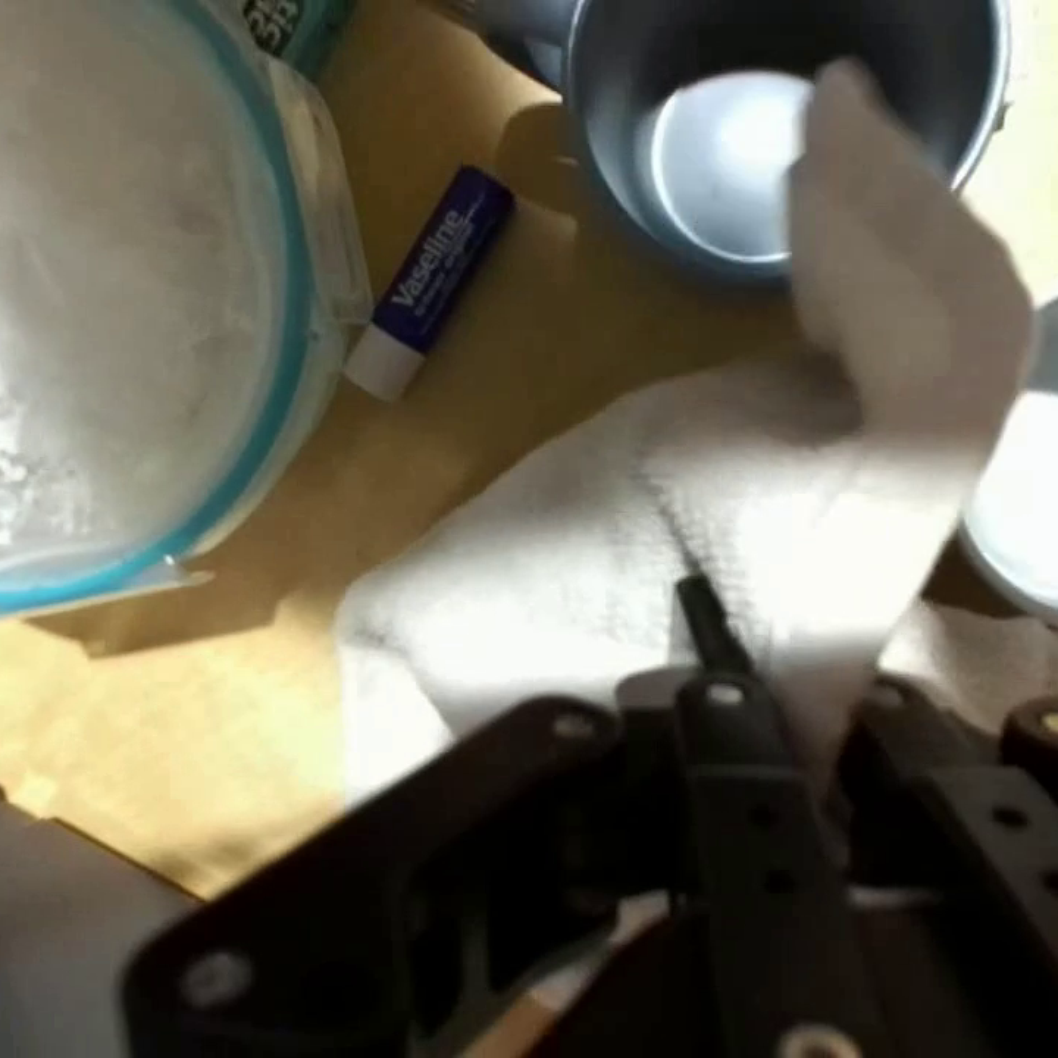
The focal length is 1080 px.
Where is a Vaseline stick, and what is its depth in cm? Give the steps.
Position in the image: (434, 279)
Edges: (366, 391), (494, 176)
Size in pixels = sqrt((494 - 366)^2 + (391 - 176)^2) = 250 px
Real size ≈ 7.1 cm
Depth = focal length * real size / size in pixels = 1080 * 7.1 / 250 = 30.7 cm
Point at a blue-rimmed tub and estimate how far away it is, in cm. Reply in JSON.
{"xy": [5, 294], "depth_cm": 26.5}
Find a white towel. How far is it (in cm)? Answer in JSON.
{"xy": [769, 485], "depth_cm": 14.9}
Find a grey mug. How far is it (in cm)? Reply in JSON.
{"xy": [716, 162], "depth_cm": 29.8}
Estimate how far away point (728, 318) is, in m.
0.311
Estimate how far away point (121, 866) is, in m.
0.351
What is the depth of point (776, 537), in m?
0.147
